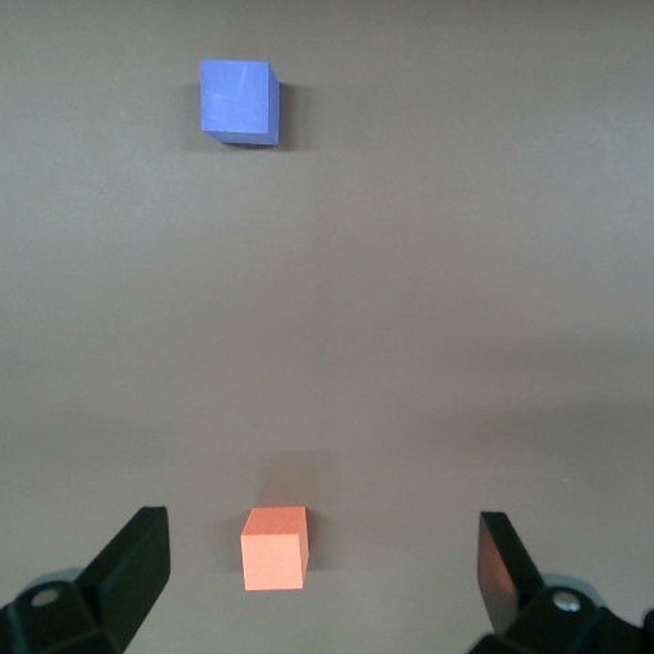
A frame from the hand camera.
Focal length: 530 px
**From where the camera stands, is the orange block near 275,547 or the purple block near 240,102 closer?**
That's the purple block.

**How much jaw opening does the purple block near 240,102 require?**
Looks like 7.1 cm.

